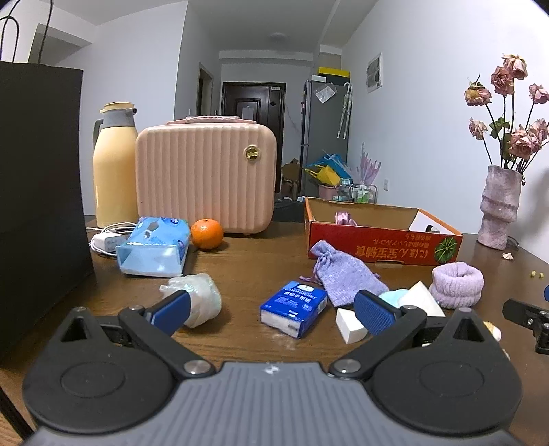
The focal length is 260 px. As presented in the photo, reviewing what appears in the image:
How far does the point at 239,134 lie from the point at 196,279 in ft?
1.04

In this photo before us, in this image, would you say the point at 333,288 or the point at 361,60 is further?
the point at 361,60

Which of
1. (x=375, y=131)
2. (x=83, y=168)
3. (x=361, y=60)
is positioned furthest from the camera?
(x=83, y=168)

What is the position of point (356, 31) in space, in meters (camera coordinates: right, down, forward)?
(1.014, -2.402, 2.313)

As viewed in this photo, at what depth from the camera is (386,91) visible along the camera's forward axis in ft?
5.85

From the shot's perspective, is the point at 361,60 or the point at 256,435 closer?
the point at 256,435

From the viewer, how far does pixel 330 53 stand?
10.223ft

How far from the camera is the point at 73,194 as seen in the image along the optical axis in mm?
291

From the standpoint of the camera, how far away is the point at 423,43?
43.44 inches

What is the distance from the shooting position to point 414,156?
4.754ft

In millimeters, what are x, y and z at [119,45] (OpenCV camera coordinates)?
(-1830, -2193, 2042)

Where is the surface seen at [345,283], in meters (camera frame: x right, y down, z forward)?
(0.099, 0.075, 0.338)

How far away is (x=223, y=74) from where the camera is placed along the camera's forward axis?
13.732 ft

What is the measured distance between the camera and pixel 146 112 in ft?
7.74

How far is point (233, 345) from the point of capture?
24.9 cm

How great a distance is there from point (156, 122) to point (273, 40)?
8.118 feet

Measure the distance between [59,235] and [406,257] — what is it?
23.06 inches

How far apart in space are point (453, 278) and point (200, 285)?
13.27 inches

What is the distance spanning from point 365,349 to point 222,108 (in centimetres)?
505.6

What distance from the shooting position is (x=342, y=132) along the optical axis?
293.0 centimetres

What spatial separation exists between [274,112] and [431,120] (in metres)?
3.76

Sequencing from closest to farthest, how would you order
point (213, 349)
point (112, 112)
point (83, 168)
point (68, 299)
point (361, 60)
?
point (213, 349) → point (68, 299) → point (112, 112) → point (361, 60) → point (83, 168)

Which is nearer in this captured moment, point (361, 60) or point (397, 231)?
point (397, 231)
